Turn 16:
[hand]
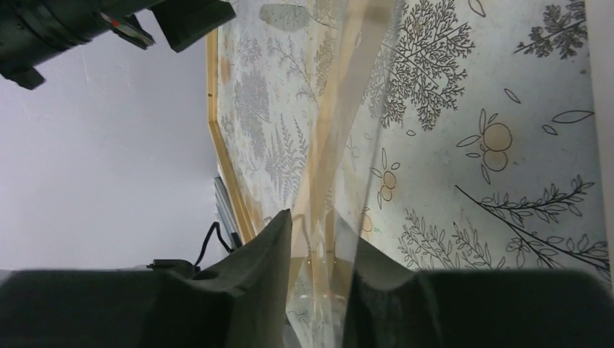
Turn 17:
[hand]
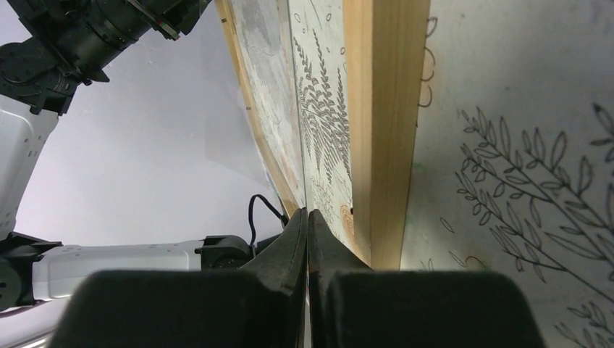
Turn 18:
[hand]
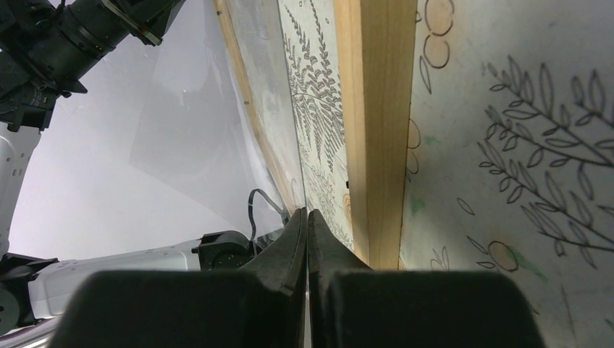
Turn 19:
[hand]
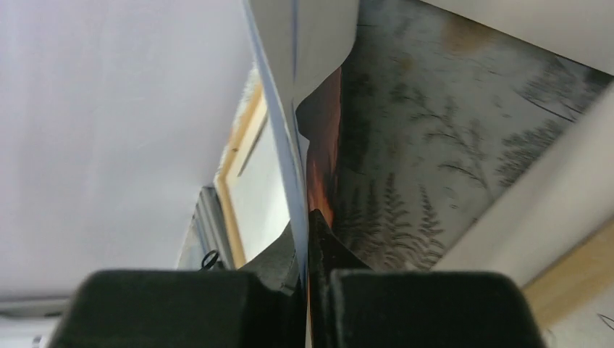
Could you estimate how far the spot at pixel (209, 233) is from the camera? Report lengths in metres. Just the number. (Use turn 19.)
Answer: 0.570
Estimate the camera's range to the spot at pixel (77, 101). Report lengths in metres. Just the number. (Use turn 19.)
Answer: 0.495
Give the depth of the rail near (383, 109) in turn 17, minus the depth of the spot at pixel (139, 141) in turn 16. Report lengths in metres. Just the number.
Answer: -0.553
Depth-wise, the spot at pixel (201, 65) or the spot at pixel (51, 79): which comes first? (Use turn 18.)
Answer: spot at pixel (51, 79)
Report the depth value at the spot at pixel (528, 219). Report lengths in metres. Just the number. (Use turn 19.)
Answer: 0.157
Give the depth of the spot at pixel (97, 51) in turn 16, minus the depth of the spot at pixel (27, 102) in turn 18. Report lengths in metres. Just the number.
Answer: 0.189
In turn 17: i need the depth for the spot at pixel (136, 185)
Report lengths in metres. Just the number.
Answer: 0.655
